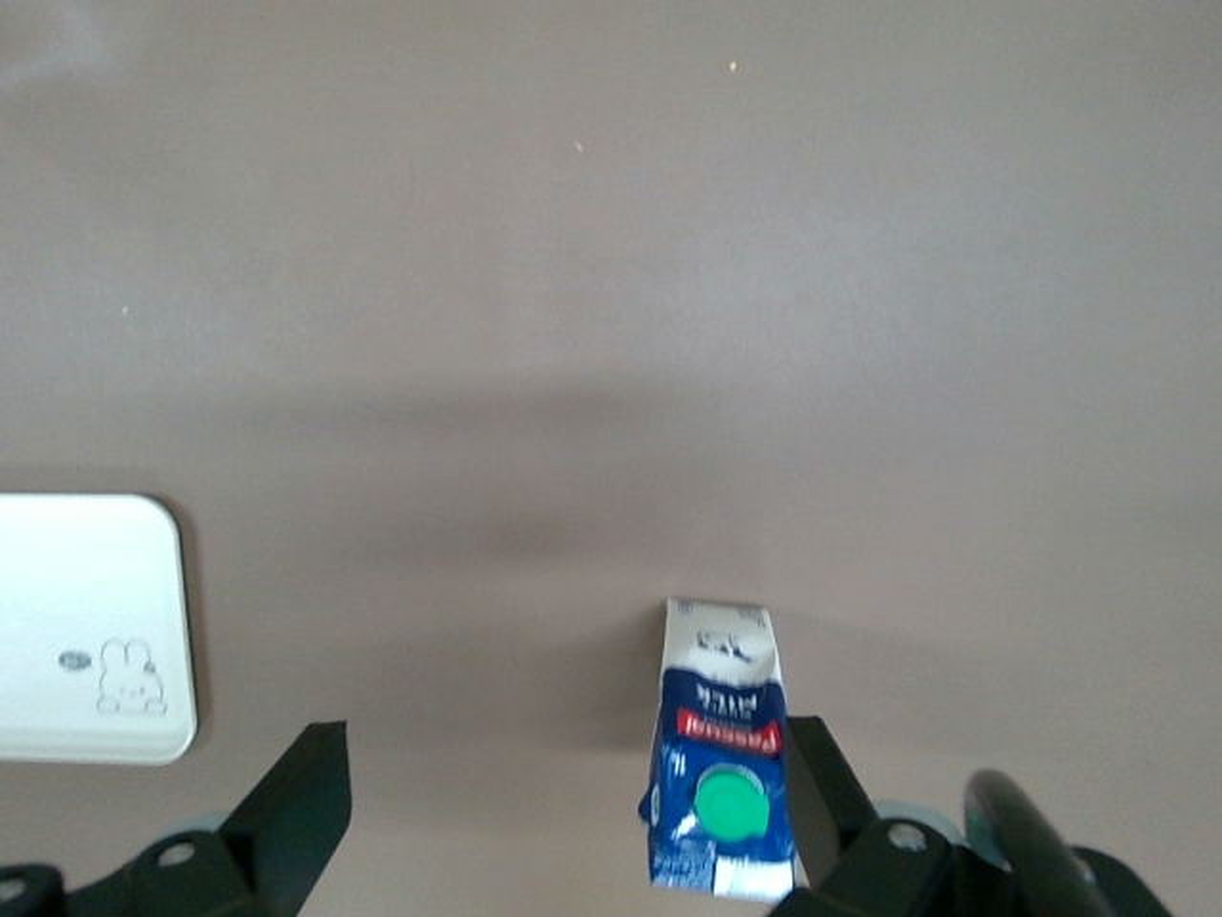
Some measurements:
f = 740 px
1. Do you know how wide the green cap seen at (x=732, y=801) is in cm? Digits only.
3.6
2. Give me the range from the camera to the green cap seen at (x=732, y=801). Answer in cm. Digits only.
36.7
